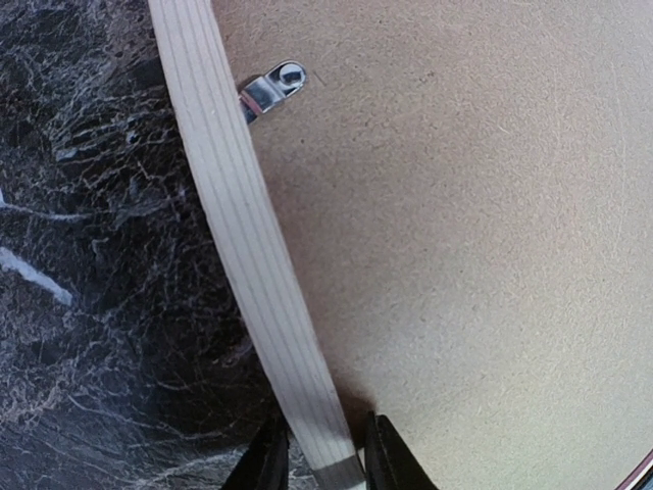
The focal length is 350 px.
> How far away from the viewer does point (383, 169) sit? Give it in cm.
about 9.4 cm
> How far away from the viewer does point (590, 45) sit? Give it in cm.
about 9.7 cm
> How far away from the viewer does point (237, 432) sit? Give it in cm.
about 9.8 cm
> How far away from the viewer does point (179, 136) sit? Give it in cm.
about 8.5 cm
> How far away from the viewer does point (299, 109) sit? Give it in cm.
about 8.8 cm
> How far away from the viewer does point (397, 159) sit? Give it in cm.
about 9.4 cm
